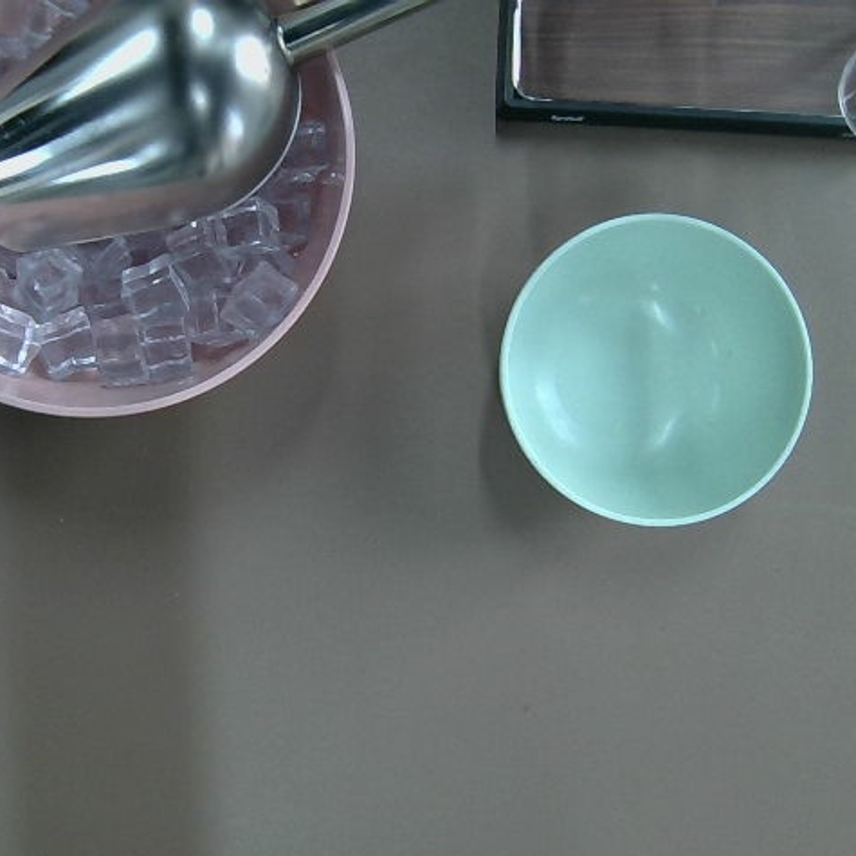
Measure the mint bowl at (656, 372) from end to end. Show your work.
Actual span ≈ 13.4 cm
Edges: (655, 213), (655, 525)
Span in pixels = 525 − 213 = 312 px
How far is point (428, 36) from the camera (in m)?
0.414
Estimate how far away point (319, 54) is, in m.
0.308
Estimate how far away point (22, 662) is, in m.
0.400
